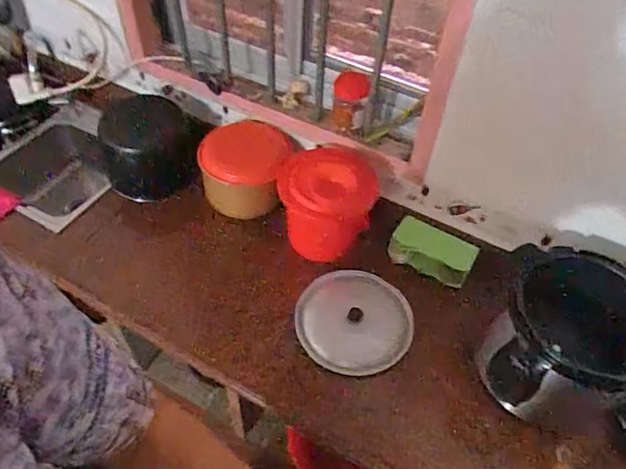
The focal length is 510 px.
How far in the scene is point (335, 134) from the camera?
1229 mm

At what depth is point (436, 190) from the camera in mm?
1237

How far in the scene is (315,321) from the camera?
1.166 m

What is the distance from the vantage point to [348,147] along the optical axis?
121.5cm

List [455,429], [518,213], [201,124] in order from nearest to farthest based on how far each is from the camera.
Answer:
[455,429]
[518,213]
[201,124]

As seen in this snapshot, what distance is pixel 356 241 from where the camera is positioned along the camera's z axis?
1259 mm

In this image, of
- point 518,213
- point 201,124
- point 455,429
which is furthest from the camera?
point 201,124

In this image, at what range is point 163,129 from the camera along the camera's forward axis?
1.407 metres

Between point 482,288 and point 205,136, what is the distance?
79.5 centimetres

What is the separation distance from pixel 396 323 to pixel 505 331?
0.766 ft

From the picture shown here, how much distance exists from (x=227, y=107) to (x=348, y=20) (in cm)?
60.2

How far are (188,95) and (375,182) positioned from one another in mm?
533

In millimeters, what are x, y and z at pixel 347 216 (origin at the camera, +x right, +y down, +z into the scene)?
(83, -44, 1227)

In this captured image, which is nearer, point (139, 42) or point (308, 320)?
point (308, 320)

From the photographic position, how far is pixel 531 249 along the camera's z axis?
1083 millimetres

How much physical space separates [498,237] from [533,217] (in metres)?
0.090

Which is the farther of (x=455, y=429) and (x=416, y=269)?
(x=416, y=269)

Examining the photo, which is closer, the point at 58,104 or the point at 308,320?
the point at 308,320

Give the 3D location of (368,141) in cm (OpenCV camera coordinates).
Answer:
(13.0, -22.0, 120.4)

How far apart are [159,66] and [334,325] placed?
78.4 cm

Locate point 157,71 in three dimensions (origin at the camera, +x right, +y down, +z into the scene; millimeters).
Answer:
(-398, -418, 1308)

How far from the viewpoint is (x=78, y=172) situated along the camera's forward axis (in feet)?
4.859

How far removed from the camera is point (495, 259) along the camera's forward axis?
116.8 cm
